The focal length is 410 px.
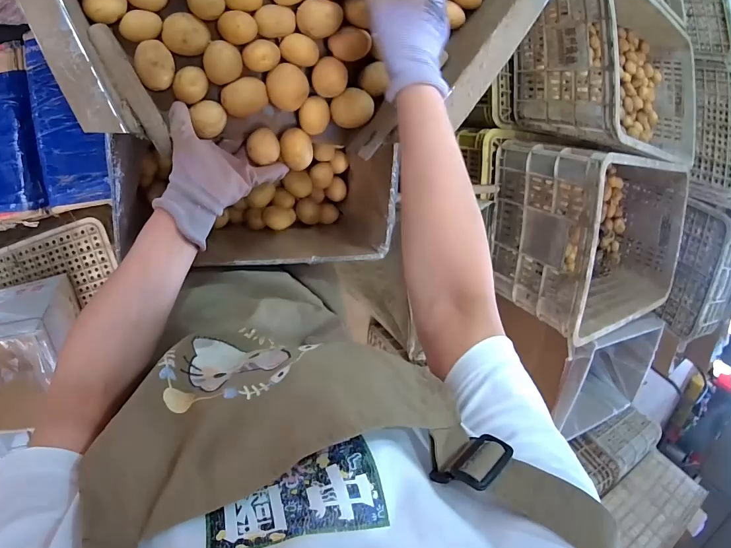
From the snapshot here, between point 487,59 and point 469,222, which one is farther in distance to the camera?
point 487,59

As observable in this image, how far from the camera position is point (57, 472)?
17.5 centimetres

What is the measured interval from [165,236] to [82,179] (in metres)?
0.523

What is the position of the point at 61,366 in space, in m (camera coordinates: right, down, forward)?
(-0.247, 0.083, 0.265)

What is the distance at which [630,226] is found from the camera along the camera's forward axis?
109.9 centimetres

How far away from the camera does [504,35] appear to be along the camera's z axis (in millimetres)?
380

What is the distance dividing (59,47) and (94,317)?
0.792 feet

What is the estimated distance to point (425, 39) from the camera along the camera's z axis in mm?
308

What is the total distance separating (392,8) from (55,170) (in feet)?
2.439

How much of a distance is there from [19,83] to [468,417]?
979mm

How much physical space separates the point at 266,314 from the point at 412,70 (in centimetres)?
26.2

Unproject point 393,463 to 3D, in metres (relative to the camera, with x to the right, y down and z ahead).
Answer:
(0.021, 0.109, 0.220)

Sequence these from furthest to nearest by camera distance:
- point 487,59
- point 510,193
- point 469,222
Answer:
point 510,193, point 487,59, point 469,222

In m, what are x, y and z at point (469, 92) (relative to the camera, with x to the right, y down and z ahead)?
(0.121, -0.188, 0.399)

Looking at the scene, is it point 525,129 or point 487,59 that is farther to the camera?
point 525,129

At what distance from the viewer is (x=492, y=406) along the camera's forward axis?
0.261 m

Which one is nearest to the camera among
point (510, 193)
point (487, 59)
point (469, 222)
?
point (469, 222)

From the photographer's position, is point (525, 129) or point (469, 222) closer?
point (469, 222)

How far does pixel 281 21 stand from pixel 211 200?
213 millimetres

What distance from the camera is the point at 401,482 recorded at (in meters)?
0.211

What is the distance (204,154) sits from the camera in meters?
0.368

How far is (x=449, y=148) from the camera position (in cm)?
33.1

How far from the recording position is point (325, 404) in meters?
0.228
